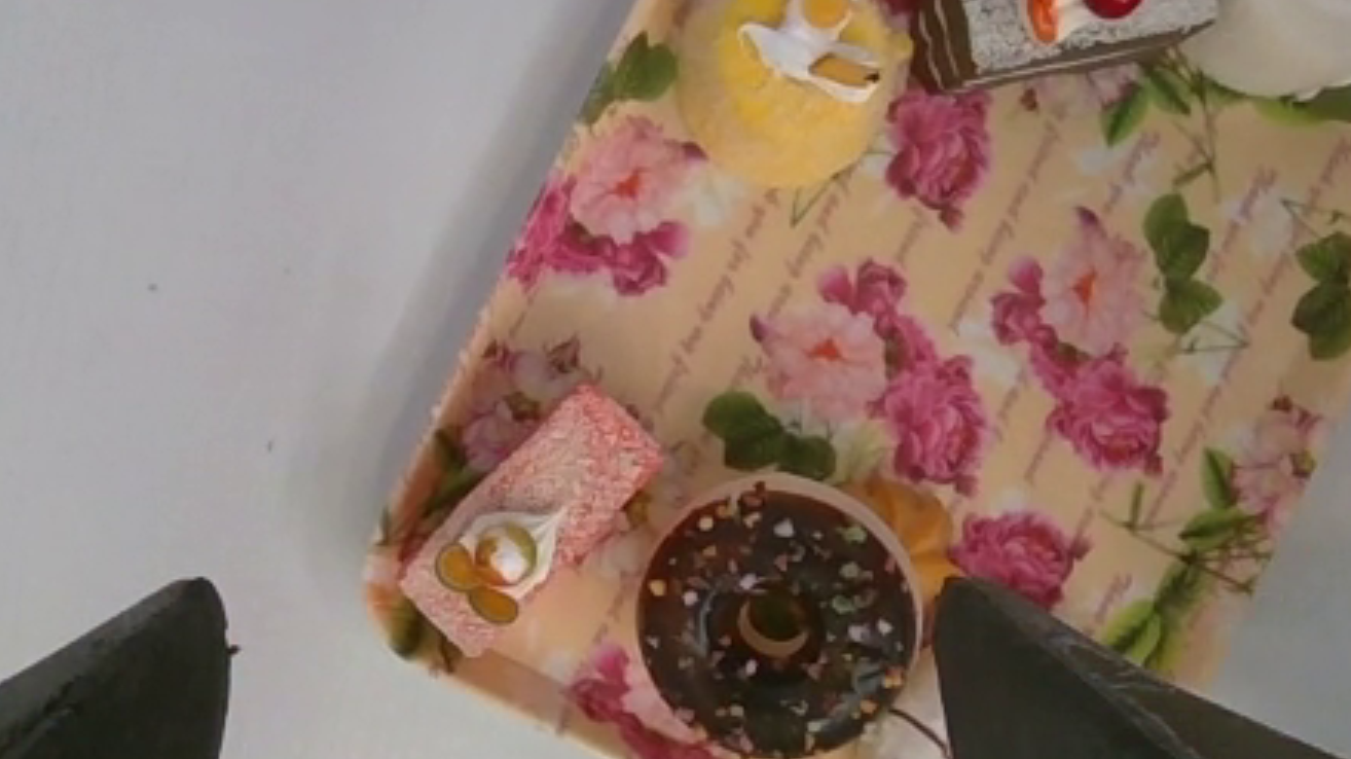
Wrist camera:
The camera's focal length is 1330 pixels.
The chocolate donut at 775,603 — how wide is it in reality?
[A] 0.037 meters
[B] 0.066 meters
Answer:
[B]
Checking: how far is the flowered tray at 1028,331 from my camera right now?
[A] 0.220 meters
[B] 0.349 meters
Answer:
[B]
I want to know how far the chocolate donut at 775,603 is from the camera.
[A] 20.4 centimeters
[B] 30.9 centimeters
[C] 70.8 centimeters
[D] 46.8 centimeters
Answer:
[B]
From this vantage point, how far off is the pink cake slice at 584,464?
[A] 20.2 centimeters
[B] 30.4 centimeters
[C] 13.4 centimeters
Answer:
[B]
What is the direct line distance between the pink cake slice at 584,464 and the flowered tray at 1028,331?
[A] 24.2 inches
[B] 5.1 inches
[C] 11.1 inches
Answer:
[B]
